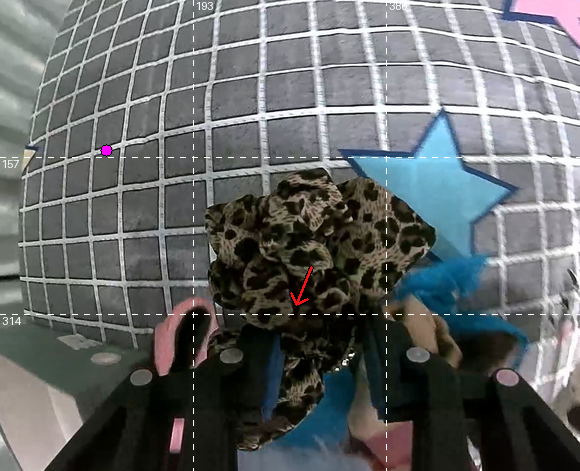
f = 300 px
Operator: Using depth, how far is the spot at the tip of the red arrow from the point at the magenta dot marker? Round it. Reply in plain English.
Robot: Roughly 22 cm.
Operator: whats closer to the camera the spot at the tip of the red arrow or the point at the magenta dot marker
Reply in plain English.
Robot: The closer one is the spot at the tip of the red arrow.
